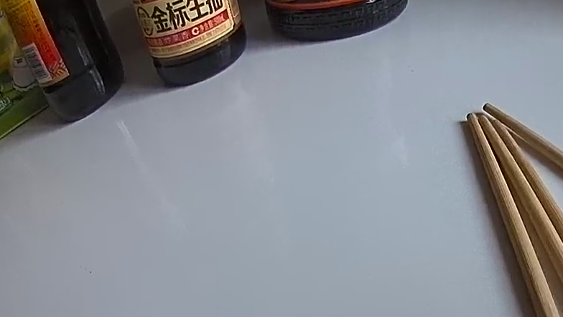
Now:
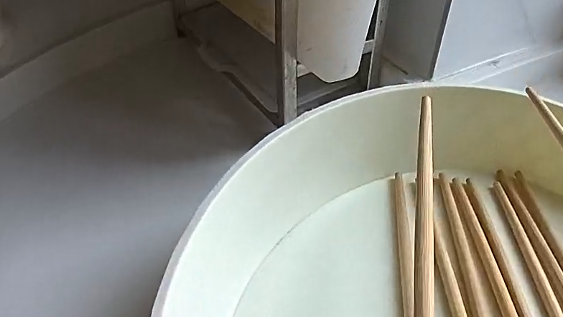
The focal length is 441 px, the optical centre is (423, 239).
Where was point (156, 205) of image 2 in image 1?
out of view
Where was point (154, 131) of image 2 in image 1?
out of view
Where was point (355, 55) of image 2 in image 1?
out of view
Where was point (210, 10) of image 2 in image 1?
out of view
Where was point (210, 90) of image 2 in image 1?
out of view
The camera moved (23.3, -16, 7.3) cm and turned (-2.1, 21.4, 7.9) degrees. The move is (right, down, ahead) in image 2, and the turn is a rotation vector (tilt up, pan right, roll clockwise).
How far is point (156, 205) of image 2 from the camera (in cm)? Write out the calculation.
Same point in image 1: out of view, so can't triangulate
Depth ≈ 24.2 cm
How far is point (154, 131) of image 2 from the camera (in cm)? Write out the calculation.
Same point in image 1: out of view, so can't triangulate
Depth ≈ 27.7 cm
